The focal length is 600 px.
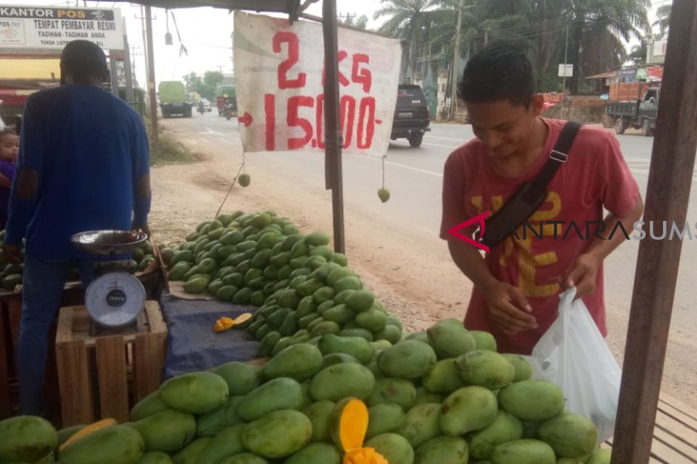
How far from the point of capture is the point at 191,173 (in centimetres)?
1316

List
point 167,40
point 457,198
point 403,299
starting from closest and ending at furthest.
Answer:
1. point 457,198
2. point 403,299
3. point 167,40

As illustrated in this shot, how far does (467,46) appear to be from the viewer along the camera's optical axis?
3628 centimetres

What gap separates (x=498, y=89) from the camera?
160cm

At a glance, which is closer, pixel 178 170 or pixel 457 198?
pixel 457 198

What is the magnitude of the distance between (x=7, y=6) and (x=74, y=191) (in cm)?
1282

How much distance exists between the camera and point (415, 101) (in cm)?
1580

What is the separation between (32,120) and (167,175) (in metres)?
10.6

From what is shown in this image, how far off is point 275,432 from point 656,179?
0.87 meters

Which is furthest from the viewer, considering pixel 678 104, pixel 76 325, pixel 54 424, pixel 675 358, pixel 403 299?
pixel 403 299

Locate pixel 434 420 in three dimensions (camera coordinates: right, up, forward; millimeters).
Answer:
(194, -425, 1358)

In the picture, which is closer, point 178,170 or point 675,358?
point 675,358

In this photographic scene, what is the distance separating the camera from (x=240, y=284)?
10.8ft

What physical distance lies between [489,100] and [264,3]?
2.24 m

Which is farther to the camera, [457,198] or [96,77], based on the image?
[96,77]

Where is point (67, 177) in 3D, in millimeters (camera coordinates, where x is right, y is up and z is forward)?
(-1223, 236, 2623)

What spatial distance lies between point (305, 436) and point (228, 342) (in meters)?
1.57

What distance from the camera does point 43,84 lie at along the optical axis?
33.3 feet

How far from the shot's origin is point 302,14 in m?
3.31

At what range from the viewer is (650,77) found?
2759cm

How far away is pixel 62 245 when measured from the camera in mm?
2643

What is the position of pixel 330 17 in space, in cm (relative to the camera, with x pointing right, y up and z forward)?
(-9, 111, 312)

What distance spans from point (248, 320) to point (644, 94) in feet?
64.6
